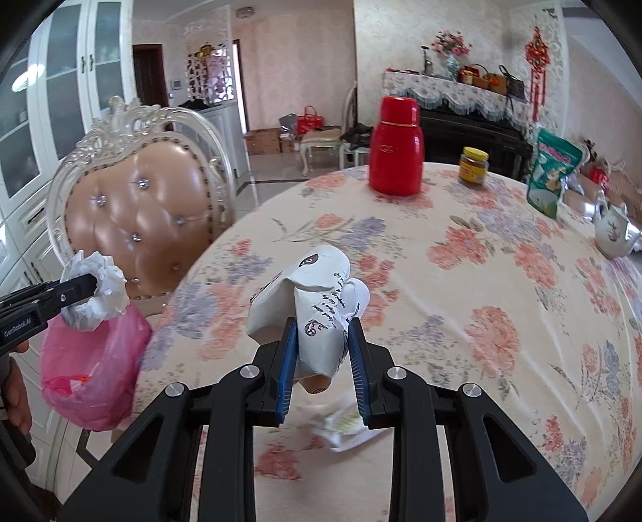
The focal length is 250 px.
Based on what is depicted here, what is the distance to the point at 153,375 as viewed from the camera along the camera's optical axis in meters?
0.232

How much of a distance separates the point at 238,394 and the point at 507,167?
296.2 cm

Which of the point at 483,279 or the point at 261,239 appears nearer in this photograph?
the point at 483,279

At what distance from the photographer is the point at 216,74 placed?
7.396ft

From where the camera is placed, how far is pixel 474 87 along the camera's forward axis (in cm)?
151.9

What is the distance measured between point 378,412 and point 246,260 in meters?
0.363

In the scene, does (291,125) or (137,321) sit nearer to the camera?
(137,321)

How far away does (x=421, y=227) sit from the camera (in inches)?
17.72

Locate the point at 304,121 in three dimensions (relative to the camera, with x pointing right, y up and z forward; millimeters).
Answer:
(-276, 2171, 3296)

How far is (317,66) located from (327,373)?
4.100 metres

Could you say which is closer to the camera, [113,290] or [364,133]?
[113,290]

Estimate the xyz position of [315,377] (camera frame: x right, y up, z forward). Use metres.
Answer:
(-0.004, -0.057, 0.117)

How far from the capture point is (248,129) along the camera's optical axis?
3.620 metres

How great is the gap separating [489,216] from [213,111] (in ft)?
10.113

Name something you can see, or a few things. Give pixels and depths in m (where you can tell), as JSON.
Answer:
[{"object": "floral tablecloth", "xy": [462, 281], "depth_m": 0.336}, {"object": "crushed white paper cup", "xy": [313, 309], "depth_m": 0.113}, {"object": "tissue", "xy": [96, 293]}, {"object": "white wrapper", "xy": [345, 426], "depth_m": 0.173}]

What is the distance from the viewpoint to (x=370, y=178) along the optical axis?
0.579 m

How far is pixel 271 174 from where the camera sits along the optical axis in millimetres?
2995

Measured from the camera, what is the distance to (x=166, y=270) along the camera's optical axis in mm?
543
